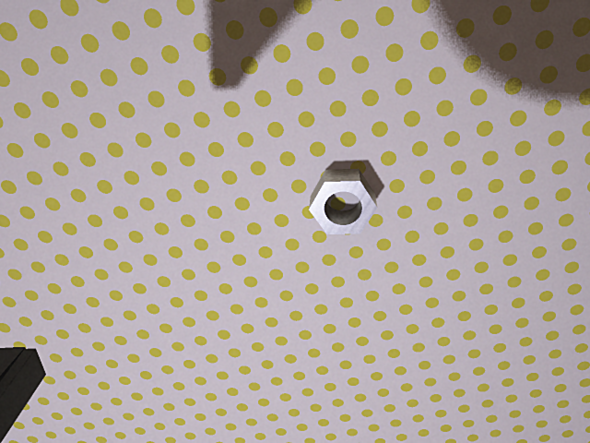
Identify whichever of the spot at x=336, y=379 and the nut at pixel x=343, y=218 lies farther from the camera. the spot at x=336, y=379
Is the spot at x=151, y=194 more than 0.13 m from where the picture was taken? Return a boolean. true
